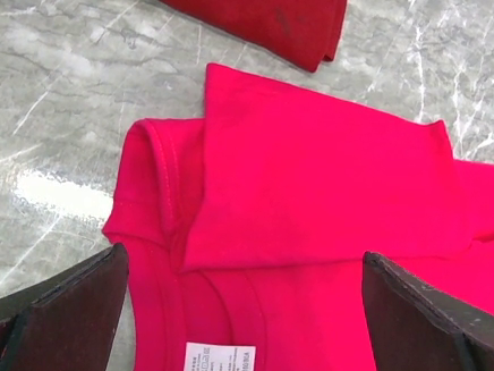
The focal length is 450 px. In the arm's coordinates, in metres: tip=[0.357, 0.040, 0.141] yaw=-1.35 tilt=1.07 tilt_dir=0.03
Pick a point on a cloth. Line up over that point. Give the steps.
Cloth: at (252, 207)
Going straight down, the gripper lands at: (190, 266)
Gap right in the image ≈ 0.036 m
Gap up in the image ≈ 0.035 m
Image right, in the arm's axes = (cos(yaw), sin(yaw)) = (cos(-1.35), sin(-1.35)) = (0.219, -0.976)
Image up, in the arm's axes = (-sin(yaw), cos(yaw)) = (0.976, 0.219)
Move = gap right × image right + gap up × image up = 0.036 × (0.219, -0.976) + 0.035 × (0.976, 0.219) = (0.042, -0.027) m
New position = tip + move = (0.357, 0.040) + (0.042, -0.027) = (0.399, 0.013) m
Distance to move = √(0.042² + (-0.027)²) = 0.050 m
Lined up before the move (within 0.02 m)? 0.050 ≥ 0.02, so no
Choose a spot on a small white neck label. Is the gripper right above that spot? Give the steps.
Small white neck label: at (213, 365)
Going straight down, the gripper lands at: (190, 266)
Gap right in the image ≈ 0.020 m
Gap up in the image ≈ -0.058 m
Image right, in the arm's axes = (cos(yaw), sin(yaw)) = (cos(-1.35), sin(-1.35)) = (0.219, -0.976)
Image up, in the arm's axes = (-sin(yaw), cos(yaw)) = (0.976, 0.219)
Move = gap right × image right + gap up × image up = 0.020 × (0.219, -0.976) + (-0.058) × (0.976, 0.219) = (-0.052, -0.032) m
New position = tip + move = (0.357, 0.040) + (-0.052, -0.032) = (0.305, 0.008) m
Distance to move = √((-0.052)² + (-0.032)²) = 0.061 m
Lined up (within 0.02 m)? 0.061 ≥ 0.02, so no
